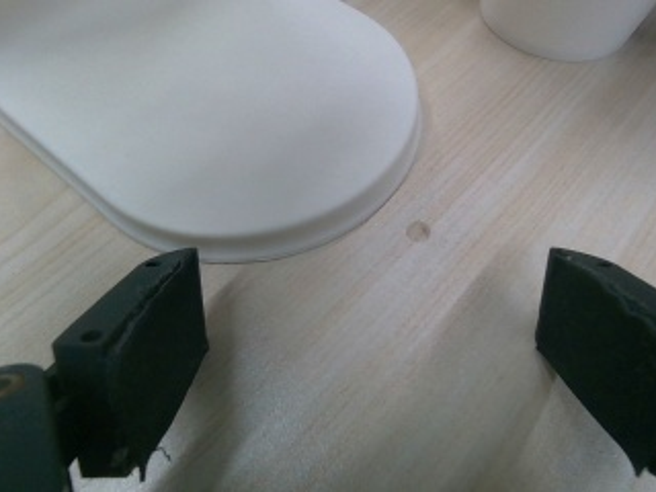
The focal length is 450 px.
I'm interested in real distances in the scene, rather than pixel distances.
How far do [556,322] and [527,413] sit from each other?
25mm

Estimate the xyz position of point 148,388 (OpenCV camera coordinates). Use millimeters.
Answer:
(-27, 22, 68)

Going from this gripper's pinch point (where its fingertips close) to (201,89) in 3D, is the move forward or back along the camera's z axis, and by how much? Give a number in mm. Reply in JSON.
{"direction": "forward", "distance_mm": 21}

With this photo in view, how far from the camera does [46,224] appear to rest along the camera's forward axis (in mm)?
122

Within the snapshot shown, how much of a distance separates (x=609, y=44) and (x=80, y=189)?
0.576 feet

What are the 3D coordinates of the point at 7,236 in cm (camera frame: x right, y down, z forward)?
(-8.7, -0.3, 12.0)

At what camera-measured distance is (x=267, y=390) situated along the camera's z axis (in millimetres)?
101

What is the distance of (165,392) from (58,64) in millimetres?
118

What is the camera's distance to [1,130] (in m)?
0.139

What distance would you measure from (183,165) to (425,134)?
71 millimetres

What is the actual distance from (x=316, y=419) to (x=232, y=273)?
42mm

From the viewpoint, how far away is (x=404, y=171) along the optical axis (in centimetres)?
12.6

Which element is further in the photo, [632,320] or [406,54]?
[406,54]

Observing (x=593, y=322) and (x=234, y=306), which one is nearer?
(x=593, y=322)

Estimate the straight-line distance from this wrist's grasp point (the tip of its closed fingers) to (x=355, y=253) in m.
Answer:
0.007

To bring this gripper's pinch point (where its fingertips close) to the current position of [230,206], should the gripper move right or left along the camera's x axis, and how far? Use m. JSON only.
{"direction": "left", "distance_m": 0.035}

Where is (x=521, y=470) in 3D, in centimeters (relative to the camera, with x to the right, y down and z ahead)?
(4.1, 4.7, 9.3)

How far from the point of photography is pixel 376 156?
12.3 cm

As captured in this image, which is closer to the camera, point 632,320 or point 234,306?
point 632,320

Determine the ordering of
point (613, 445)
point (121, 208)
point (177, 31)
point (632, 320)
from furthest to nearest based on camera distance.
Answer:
point (177, 31) > point (121, 208) > point (613, 445) > point (632, 320)

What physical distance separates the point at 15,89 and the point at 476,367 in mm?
153

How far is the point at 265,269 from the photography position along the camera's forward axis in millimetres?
116

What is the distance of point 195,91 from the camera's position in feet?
0.438

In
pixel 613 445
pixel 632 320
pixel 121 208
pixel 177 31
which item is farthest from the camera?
pixel 177 31

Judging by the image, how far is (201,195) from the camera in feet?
0.381

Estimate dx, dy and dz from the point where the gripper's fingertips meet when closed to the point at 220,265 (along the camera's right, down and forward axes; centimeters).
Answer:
(-3.8, -0.2, 0.3)

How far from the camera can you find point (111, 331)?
0.061 meters
